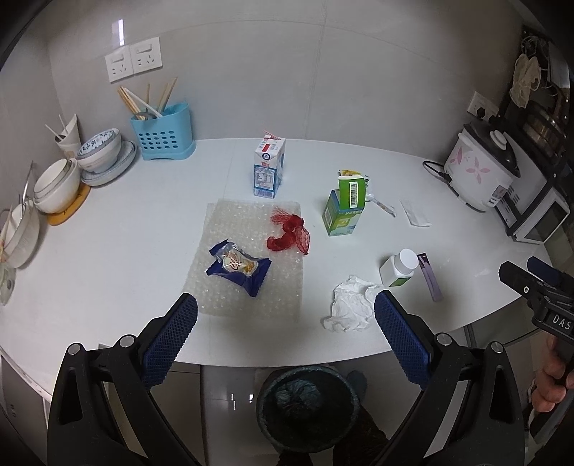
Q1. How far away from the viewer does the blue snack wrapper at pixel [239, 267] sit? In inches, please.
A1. 11.3 in

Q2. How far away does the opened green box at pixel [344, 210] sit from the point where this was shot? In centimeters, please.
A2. 33.2 cm

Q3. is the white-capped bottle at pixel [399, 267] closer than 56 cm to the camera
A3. yes

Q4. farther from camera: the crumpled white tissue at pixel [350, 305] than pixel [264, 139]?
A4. no

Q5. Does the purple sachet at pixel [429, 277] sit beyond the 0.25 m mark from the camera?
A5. yes

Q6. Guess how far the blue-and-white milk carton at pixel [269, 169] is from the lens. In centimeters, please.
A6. 37.4 cm

